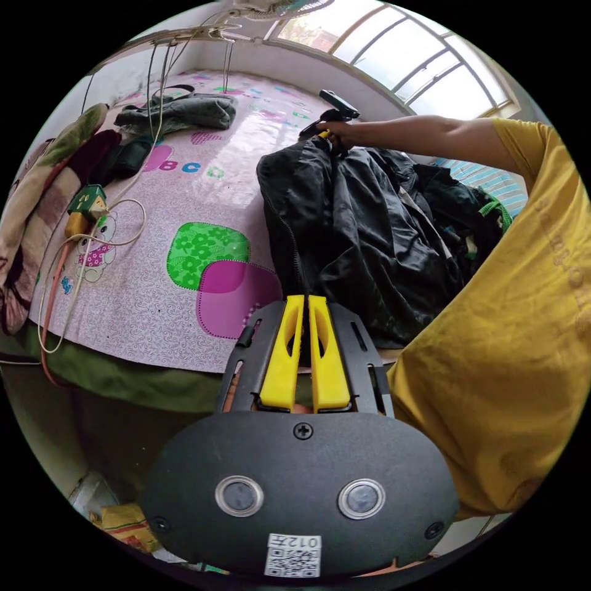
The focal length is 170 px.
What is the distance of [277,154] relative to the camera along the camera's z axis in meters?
0.284

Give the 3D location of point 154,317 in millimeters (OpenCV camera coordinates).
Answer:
(-199, 23, 190)

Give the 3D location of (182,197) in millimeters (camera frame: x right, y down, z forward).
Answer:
(-219, -195, 250)

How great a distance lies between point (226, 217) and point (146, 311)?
8.25 inches

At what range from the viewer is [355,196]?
0.343 meters

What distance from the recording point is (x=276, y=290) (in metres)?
0.286

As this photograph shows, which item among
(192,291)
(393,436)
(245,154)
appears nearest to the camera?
(393,436)

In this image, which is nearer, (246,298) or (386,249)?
(246,298)

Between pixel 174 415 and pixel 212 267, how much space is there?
232 mm

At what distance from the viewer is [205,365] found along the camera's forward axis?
0.208 metres

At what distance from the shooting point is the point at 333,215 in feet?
0.949

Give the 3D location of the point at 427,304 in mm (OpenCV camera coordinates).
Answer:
(400, 12, 447)

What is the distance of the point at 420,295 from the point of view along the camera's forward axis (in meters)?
0.438

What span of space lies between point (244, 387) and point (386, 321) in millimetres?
332

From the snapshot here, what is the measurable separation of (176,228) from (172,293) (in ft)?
0.380

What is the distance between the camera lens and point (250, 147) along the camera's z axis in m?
0.361

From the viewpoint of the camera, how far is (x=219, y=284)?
0.248 meters

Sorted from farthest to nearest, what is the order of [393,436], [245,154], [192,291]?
1. [245,154]
2. [192,291]
3. [393,436]

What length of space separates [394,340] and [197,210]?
1.588 feet

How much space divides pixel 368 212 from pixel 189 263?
38.1cm

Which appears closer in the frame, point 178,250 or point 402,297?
point 178,250

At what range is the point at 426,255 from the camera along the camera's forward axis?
0.456 m

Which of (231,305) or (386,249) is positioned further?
(386,249)
